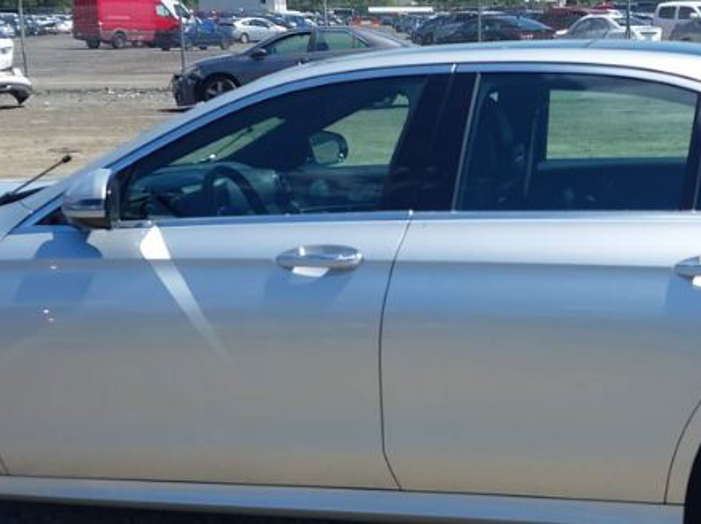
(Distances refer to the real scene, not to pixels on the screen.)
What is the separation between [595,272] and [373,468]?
0.89 metres

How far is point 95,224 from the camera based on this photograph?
3.82 metres

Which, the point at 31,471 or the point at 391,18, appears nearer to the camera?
the point at 31,471

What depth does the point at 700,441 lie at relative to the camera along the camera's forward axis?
333 centimetres

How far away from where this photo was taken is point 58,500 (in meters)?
4.02

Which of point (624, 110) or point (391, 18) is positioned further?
point (391, 18)

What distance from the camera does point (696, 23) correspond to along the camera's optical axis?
107 ft

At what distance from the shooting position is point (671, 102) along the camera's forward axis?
358 cm

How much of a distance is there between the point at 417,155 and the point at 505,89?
0.34 meters

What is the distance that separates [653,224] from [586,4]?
157 ft

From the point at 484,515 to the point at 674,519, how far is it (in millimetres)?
544

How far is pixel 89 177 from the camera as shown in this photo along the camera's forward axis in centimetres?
389

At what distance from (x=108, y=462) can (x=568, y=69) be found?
1866 millimetres

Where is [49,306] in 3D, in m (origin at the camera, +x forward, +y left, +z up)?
(3.87, 0.92, -0.14)

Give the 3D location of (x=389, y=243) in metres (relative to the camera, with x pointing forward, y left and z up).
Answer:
(3.61, -0.12, 0.05)

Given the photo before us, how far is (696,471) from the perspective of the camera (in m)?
3.43

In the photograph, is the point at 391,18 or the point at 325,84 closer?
the point at 325,84

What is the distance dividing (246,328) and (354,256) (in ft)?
1.26

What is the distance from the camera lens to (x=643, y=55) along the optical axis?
3.72m

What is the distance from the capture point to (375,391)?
3561 mm

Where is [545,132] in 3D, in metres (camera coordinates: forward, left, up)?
(3.78, -0.60, 0.40)
